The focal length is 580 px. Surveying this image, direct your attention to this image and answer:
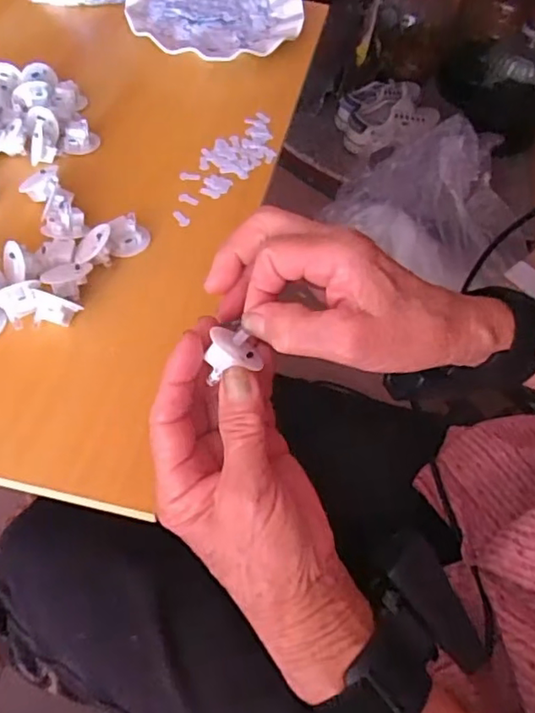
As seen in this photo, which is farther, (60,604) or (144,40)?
(144,40)

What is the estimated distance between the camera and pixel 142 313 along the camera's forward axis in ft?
1.300

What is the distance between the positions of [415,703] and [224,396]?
0.537 feet

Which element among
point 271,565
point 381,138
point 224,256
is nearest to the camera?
point 271,565

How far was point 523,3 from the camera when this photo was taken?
105.6 cm

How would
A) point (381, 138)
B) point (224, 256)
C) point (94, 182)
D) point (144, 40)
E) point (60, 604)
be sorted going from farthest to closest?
point (381, 138) > point (144, 40) > point (94, 182) > point (60, 604) > point (224, 256)

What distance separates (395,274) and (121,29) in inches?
17.80

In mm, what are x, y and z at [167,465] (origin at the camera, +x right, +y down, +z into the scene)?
(-49, 51, 304)

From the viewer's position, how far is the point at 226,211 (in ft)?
1.474

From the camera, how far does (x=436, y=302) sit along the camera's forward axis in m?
0.292

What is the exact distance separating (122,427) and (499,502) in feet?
0.907

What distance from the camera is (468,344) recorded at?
30.1cm

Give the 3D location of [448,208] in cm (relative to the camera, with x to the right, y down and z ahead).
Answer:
(32.7, -26.9, 100.6)

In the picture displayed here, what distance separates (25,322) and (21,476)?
0.320 feet

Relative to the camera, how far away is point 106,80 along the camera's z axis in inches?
20.47

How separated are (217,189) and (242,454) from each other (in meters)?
0.247

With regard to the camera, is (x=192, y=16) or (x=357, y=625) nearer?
(x=357, y=625)

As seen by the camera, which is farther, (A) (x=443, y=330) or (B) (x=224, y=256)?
(B) (x=224, y=256)

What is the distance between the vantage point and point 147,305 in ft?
1.312

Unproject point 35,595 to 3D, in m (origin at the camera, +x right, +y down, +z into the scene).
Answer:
(-0.136, 0.137, 0.379)

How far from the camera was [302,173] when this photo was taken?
1.181 meters

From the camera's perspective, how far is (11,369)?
1.204ft

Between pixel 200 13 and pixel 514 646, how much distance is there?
60.4 cm
